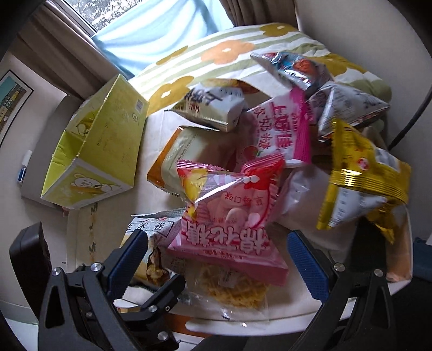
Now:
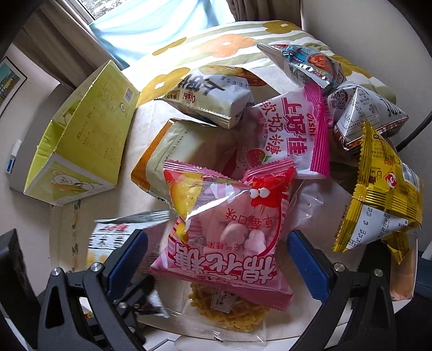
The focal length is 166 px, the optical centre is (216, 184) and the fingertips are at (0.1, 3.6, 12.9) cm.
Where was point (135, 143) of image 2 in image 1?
[149, 149]
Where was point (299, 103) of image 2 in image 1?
[284, 105]
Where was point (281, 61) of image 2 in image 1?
[271, 69]
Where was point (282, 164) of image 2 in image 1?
[273, 157]
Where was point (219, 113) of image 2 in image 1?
[218, 120]
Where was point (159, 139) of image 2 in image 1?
[171, 144]
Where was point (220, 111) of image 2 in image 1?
[219, 118]
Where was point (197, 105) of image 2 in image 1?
[201, 115]
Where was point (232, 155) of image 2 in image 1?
[233, 153]
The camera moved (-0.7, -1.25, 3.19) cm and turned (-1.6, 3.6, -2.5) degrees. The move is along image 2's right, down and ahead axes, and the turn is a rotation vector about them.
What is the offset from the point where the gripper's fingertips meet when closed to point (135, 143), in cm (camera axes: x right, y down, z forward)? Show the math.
Match in image 1: (149, 149)
Lens distortion: too large to triangulate
Depth ≈ 26.2 cm
Right of the camera ≈ -14.2 cm
Down from the camera ≈ -7.3 cm
From the fingertips = (right, down, depth) - fingertips = (-14.2, -7.3, 26.2) - (0.1, 3.6, 12.9) = (-14.3, -10.9, 13.3) cm
Would closing now pinch that exact spot? no
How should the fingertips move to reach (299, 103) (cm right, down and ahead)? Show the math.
Match in image 1: (284, 105)
Lens distortion: too large to triangulate
Depth ≈ 12.4 cm
Right of the camera ≈ 7.6 cm
Down from the camera ≈ -7.4 cm
From the fingertips = (right, down, depth) - fingertips = (7.6, -7.4, 12.4) - (0.1, 3.6, 12.9) = (7.5, -11.0, -0.5) cm
Would closing now pinch that exact spot? no
